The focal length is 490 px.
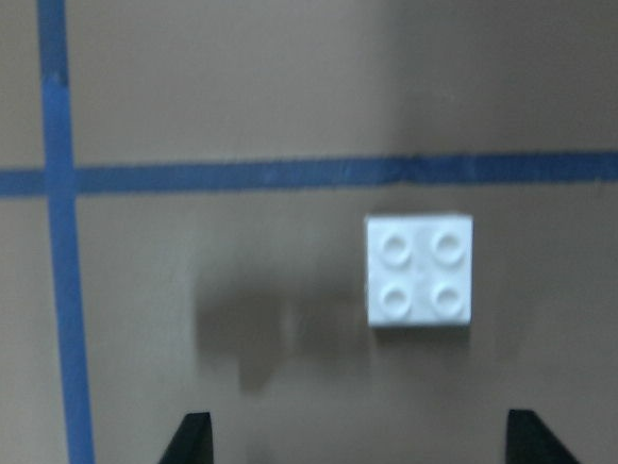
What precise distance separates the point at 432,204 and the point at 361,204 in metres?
0.025

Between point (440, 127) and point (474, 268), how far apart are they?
1.98 inches

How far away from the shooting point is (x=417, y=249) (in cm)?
15.1

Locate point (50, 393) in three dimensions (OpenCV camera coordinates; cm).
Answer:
(-9.5, 5.9, 18.3)

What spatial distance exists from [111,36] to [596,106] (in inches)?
6.52

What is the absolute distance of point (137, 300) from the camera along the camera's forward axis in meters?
0.179

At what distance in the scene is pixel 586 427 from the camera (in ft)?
0.567

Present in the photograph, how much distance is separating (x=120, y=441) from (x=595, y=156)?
0.197m

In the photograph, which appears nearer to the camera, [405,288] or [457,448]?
[405,288]

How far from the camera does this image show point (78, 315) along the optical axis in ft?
0.591

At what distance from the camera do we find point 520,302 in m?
0.171

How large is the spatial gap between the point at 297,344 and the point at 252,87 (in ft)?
0.298

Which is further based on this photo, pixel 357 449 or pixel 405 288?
pixel 357 449

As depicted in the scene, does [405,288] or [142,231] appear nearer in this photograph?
[405,288]

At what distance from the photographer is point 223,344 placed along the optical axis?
17.8 centimetres

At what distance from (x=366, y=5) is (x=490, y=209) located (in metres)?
0.080

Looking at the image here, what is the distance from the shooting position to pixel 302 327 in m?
0.176

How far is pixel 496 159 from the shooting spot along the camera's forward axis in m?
0.167

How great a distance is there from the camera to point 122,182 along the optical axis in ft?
0.574

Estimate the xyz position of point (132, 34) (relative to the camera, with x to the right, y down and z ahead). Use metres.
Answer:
(-0.060, -0.067, 0.170)

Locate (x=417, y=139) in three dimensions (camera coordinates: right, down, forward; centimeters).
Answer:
(3.7, -3.1, 16.8)
